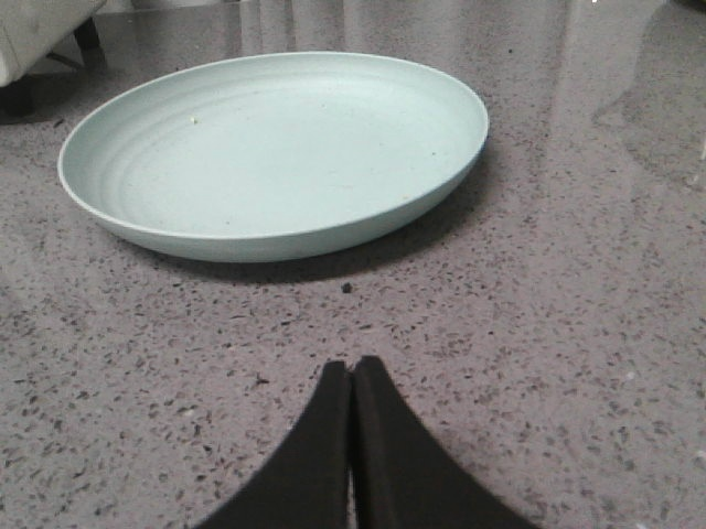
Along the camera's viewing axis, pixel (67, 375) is 17.8 centimetres out.
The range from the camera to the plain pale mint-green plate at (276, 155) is 28.8 centimetres.
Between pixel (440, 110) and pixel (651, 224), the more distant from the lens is pixel (440, 110).
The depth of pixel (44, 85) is 40.2 centimetres.
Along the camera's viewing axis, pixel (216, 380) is 17.3 centimetres out.
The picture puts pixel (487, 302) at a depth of 19.6 centimetres.
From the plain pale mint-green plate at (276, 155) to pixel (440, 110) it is 9.3 centimetres.
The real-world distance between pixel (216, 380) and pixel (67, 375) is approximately 4.9 centimetres.
